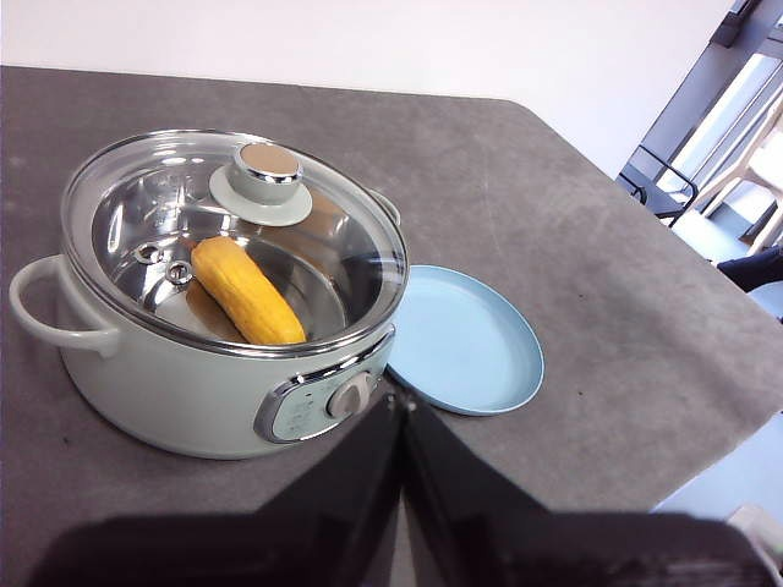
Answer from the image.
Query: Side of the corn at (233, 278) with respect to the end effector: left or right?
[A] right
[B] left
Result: B
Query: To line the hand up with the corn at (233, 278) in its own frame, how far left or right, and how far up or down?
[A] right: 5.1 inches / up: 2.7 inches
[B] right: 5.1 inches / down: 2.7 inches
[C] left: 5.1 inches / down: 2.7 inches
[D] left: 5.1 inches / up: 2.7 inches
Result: C
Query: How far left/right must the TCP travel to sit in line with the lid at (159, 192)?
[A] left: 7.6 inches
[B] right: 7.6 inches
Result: A
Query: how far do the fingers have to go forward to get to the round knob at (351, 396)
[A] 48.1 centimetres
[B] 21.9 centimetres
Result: B
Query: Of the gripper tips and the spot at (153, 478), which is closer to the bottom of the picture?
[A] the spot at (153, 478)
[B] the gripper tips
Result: A
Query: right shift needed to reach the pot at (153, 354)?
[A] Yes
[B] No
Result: B
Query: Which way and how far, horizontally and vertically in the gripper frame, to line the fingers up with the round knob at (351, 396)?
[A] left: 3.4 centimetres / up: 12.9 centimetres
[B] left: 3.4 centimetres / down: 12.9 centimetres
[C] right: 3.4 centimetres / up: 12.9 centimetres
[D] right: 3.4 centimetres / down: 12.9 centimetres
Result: B
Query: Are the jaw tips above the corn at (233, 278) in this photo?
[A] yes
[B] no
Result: B
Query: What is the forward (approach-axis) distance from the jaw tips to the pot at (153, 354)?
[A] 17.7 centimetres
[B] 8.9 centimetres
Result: A
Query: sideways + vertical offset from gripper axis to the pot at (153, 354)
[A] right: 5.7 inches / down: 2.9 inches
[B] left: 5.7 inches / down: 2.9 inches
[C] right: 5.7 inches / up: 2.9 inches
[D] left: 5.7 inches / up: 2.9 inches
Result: B
